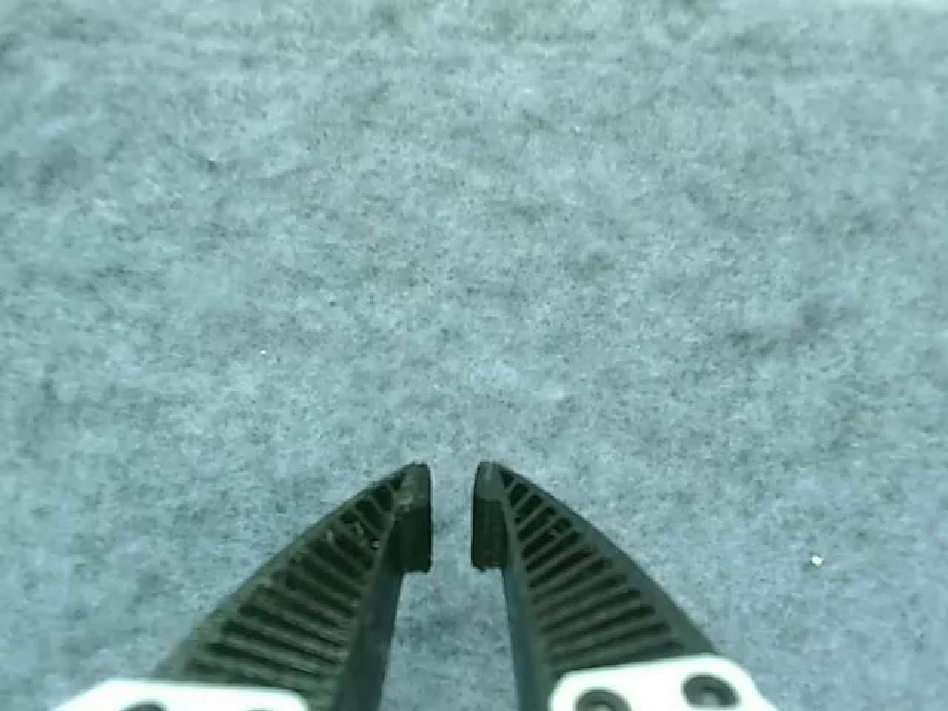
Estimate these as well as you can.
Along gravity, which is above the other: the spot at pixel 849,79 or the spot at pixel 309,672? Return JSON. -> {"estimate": "spot at pixel 309,672"}
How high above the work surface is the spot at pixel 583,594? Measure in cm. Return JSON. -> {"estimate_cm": 5.5}
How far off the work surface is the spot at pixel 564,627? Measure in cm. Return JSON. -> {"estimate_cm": 6.1}
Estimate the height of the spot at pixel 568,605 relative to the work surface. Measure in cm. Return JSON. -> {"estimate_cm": 5.7}
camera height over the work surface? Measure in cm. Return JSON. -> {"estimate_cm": 15.0}
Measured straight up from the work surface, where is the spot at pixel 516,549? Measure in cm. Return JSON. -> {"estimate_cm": 4.7}
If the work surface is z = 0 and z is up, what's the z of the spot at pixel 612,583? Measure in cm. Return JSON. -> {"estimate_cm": 5.3}
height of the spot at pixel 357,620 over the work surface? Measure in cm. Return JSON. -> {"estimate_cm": 5.9}
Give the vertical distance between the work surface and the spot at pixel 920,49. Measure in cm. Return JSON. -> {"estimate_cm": 0.0}
